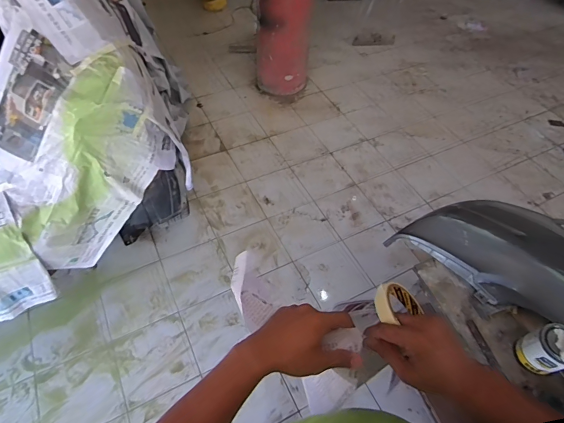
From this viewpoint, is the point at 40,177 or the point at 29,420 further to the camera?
the point at 29,420

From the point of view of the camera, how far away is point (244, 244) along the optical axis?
6.239 ft

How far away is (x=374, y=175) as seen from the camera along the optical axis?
7.496ft

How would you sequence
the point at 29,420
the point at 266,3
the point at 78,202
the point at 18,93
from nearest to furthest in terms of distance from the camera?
1. the point at 18,93
2. the point at 78,202
3. the point at 29,420
4. the point at 266,3

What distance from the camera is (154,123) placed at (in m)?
1.16

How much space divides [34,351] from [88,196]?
875mm

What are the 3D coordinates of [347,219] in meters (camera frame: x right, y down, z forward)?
(0.383, 0.046, 2.063)

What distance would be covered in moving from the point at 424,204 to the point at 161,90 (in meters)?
1.68

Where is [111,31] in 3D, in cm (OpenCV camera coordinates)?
(-52.4, -55.3, 107.3)

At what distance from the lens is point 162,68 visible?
187.7 cm

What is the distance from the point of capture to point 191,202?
2.03 meters

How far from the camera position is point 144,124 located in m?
1.12

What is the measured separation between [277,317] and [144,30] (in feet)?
5.64

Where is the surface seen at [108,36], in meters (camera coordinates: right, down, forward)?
(-0.515, -0.517, 1.034)

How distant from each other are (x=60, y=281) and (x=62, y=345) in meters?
0.31

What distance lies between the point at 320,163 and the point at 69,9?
62.33 inches

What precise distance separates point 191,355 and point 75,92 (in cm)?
114.0

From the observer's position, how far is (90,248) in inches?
51.70

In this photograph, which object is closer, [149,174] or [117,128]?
[117,128]

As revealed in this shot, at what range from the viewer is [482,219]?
123.5 cm

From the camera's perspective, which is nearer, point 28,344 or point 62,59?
point 62,59

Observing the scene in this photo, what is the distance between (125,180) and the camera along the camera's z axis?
1169 millimetres

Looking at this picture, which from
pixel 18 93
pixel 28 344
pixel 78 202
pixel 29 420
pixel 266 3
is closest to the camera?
pixel 18 93
